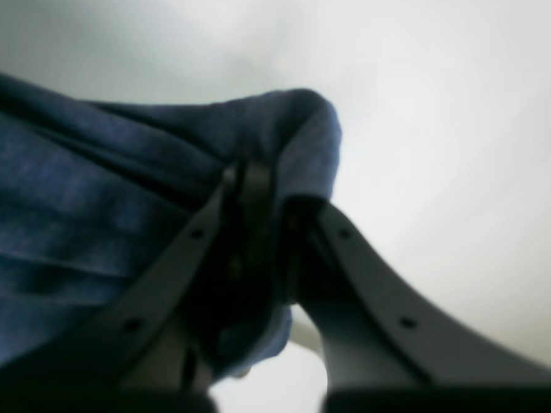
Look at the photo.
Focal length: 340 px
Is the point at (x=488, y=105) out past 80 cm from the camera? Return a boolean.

False

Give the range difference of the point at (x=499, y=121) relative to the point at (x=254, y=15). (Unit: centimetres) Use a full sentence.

Subtracting the depth of the point at (x=254, y=15) from that of the point at (x=499, y=121) gives 5.7 cm.

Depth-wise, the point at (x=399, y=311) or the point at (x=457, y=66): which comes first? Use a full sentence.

In the depth comparison of the point at (x=399, y=311) and the point at (x=457, y=66), the closer one is the point at (x=399, y=311).

